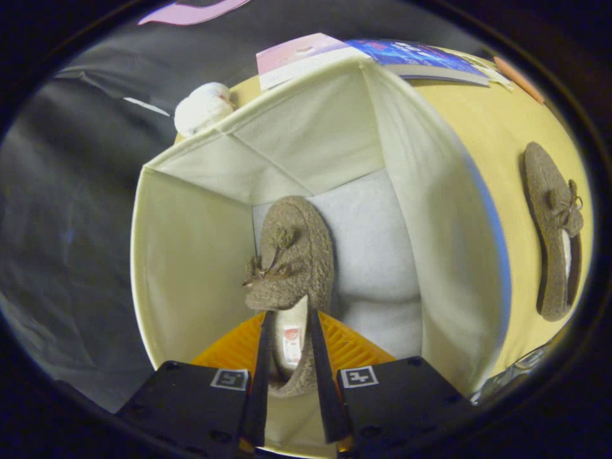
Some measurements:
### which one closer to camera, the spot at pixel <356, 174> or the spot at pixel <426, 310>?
The spot at pixel <426, 310>.

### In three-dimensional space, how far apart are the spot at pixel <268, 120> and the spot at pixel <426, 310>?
20.6cm.

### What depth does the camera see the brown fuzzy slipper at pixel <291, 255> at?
17.4cm.

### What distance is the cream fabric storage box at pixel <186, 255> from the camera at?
16.1cm.

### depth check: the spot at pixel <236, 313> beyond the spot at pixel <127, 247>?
Nope.

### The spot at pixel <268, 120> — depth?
10.4cm.

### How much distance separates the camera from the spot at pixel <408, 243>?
18.6cm.

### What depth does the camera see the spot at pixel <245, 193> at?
21.4cm.

